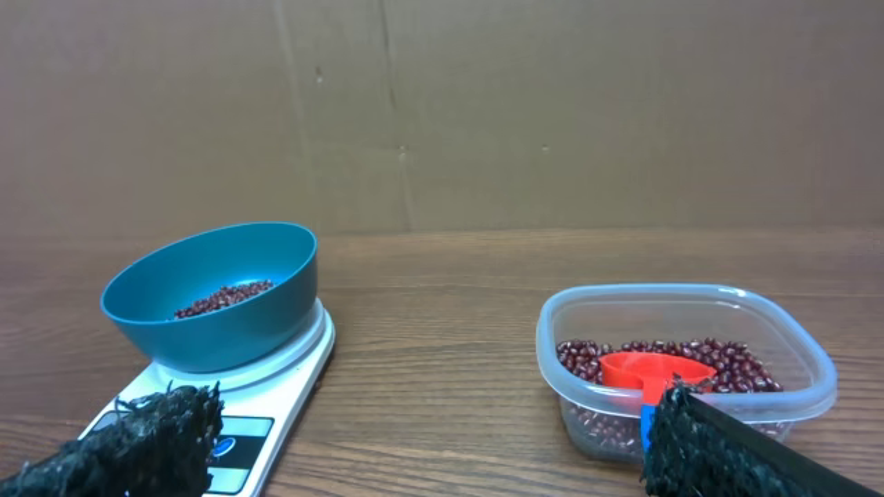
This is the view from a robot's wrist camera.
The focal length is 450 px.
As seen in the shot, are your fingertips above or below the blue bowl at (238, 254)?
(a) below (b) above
(a)
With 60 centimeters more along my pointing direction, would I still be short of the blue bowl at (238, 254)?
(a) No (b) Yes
(a)
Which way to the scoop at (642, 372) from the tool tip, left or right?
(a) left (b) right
(b)
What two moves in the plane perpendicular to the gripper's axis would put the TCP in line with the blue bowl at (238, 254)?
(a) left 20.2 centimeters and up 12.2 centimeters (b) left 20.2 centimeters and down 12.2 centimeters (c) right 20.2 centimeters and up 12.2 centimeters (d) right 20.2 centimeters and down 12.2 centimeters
(b)
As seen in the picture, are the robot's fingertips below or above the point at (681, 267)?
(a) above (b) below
(b)
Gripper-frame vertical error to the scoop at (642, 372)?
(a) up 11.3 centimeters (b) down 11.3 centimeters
(b)
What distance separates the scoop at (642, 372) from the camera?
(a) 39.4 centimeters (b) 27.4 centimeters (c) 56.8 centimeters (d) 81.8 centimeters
(b)
